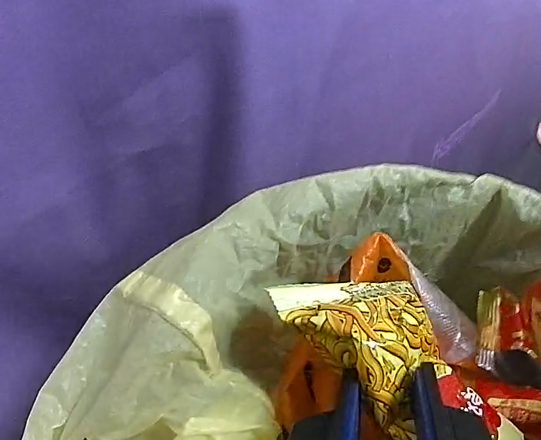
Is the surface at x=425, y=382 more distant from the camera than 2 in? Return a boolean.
true
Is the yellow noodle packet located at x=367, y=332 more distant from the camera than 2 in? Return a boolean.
true
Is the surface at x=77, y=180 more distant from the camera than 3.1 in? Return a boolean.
true
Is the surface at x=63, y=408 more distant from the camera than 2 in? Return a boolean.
true
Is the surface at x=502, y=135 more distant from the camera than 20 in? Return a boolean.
true
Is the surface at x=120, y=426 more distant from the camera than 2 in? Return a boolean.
true
